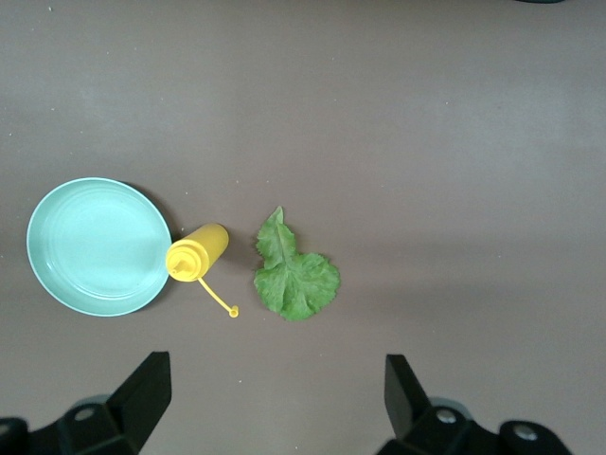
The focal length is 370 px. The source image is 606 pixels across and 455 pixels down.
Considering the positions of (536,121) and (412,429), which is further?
(536,121)

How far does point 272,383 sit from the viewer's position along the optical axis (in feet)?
1.900

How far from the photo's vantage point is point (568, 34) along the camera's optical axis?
50.3cm

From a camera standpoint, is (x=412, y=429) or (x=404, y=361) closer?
(x=412, y=429)

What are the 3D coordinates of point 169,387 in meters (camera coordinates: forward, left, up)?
(0.151, 0.057, -0.066)

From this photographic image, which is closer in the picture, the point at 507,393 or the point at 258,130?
the point at 258,130

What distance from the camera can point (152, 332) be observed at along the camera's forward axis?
557 millimetres

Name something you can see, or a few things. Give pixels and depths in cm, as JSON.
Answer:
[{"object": "lettuce", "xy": [294, 275], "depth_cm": 53.7}]

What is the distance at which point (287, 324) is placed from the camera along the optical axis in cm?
56.3

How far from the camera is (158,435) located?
58.9cm

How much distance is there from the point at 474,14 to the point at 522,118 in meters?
0.158

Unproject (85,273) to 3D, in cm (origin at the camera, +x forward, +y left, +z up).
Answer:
(53.1, 32.1, -6.5)

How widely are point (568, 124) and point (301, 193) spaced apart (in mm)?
398

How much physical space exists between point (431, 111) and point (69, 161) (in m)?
0.513

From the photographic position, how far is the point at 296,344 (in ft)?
1.867

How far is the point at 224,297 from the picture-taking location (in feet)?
1.809

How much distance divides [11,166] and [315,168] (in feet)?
1.396

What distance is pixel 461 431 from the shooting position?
98mm
